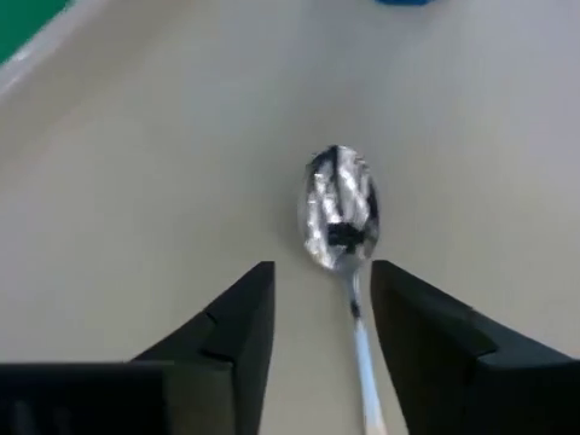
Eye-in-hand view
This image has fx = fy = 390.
How far is the spot at (202, 152) away from the spoon at pixel (336, 222) in inches?
Answer: Roughly 2.6 inches.
From this vantage point, how far off is the spot at (371, 135) in inches?
Answer: Its depth is about 6.8 inches.
what is distance between the spot at (76, 189) and the spot at (483, 106)
Report lengths in inches.
Answer: About 7.2 inches.
what's the real distance the spot at (289, 85) to the spot at (73, 247)
Report lengths in inches.
Answer: Around 4.7 inches, point to point.
